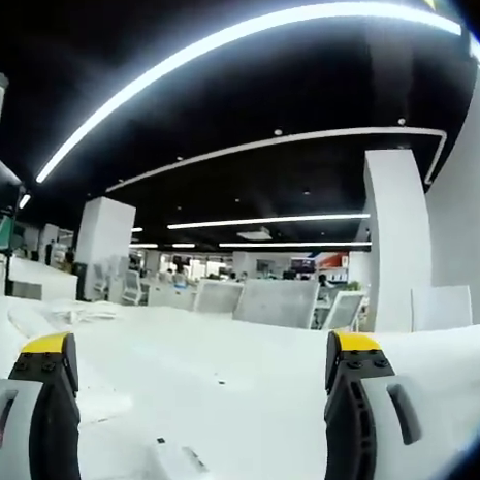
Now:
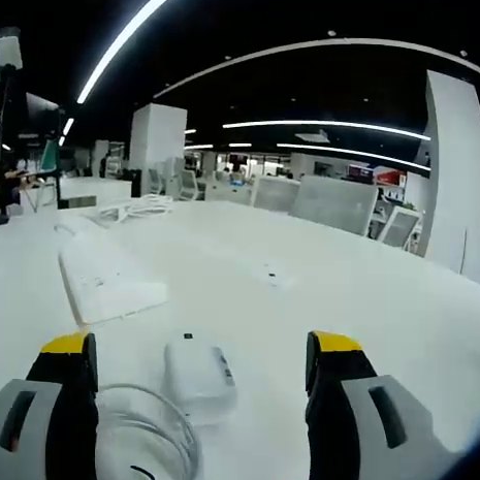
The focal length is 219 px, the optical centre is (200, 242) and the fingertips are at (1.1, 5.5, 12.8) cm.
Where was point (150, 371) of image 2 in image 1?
[131, 466]
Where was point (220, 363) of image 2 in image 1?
[193, 457]
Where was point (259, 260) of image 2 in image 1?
[210, 369]
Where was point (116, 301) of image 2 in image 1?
[88, 410]
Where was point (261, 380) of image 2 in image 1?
[228, 467]
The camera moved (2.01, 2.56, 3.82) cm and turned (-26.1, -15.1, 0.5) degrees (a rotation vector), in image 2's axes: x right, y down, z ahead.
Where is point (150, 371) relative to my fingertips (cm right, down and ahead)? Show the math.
In image 1: (131, 466)
Lens distortion: too large to triangulate
Estimated depth ≈ 14.5 cm
Right of the camera ≈ -3.9 cm
Down from the camera ≈ 10.0 cm
Offset = (right, down, depth) − fingertips = (-3.9, 10.0, 14.5) − (1.1, 5.5, 12.8) = (-5.0, 4.5, 1.7) cm
Between the fingers? no
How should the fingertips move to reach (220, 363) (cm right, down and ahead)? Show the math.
In image 1: (193, 457)
Lens distortion: too large to triangulate
Estimated depth ≈ 11.0 cm
Right of the camera ≈ 1.1 cm
Down from the camera ≈ 6.8 cm
Offset = (right, down, depth) − fingertips = (1.1, 6.8, 11.0) − (1.1, 5.5, 12.8) = (0.0, 1.3, -1.8) cm
Between the fingers? maybe
